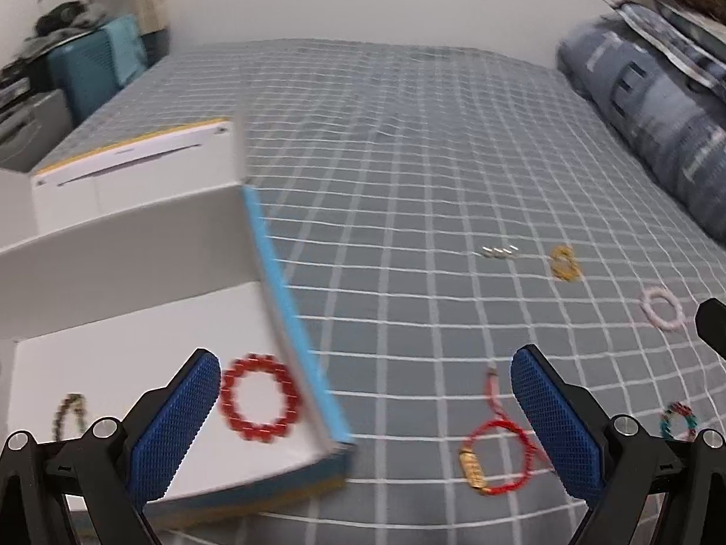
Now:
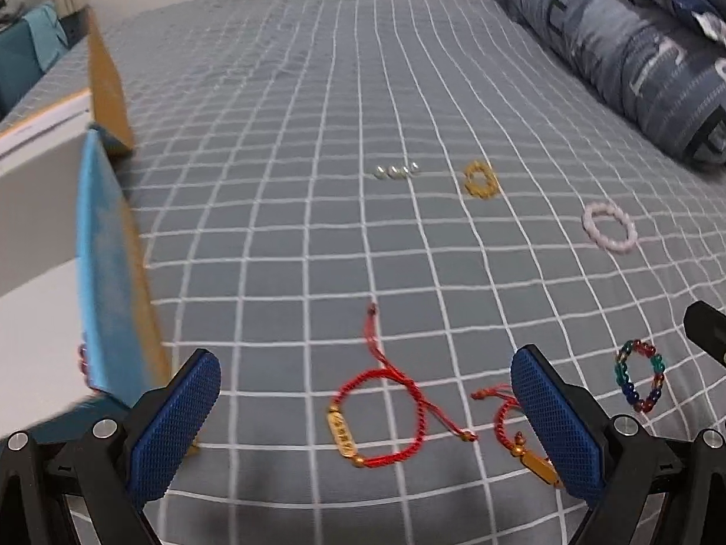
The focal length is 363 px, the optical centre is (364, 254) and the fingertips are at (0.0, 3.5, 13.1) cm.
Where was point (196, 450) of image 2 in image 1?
[342, 484]
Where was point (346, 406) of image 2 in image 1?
[474, 448]
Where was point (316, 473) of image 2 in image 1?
[451, 501]
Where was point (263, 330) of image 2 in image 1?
[403, 385]
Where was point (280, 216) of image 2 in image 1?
[407, 284]
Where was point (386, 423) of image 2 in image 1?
[502, 462]
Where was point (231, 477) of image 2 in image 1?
[379, 506]
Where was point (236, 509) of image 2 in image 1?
[383, 532]
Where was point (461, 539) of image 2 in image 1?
out of view
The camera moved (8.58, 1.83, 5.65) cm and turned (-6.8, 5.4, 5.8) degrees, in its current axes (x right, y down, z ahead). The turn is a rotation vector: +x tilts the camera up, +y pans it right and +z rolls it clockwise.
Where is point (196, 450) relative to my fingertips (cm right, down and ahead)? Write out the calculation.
In image 1: (342, 484)
Lens distortion: too large to triangulate
Estimated depth ≈ 18.8 cm
Right of the camera ≈ -10.7 cm
Down from the camera ≈ 12.4 cm
From the fingertips = (right, down, depth) − fingertips = (-10.7, 12.4, 18.8) − (0.0, 3.5, 13.1) = (-10.7, 8.9, 5.7) cm
Between the fingers? no
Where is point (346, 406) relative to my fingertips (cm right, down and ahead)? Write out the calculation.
In image 1: (474, 448)
Lens distortion: too large to triangulate
Estimated depth ≈ 21.4 cm
Right of the camera ≈ -1.1 cm
Down from the camera ≈ 9.5 cm
From the fingertips = (right, down, depth) − fingertips = (-1.1, 9.5, 21.4) − (0.0, 3.5, 13.1) = (-1.1, 6.0, 8.3) cm
Between the fingers? no
